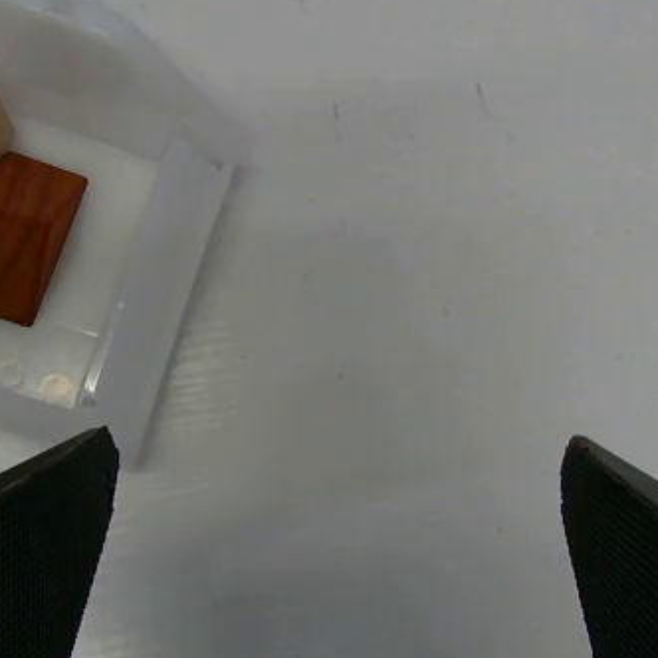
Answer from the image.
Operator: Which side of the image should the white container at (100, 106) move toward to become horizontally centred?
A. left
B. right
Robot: B
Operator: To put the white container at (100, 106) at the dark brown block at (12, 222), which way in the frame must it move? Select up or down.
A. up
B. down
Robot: B
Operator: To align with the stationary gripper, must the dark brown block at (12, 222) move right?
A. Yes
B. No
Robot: A
